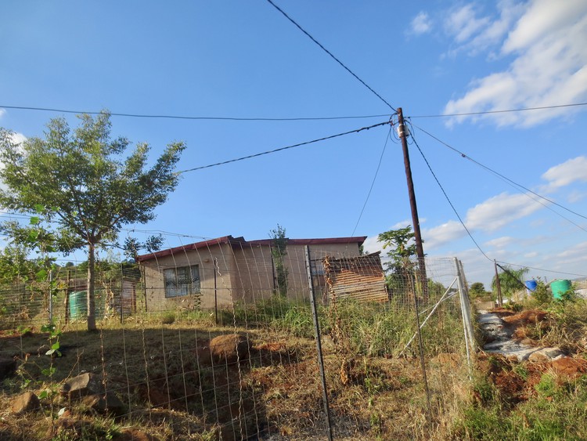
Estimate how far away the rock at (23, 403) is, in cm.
355.3
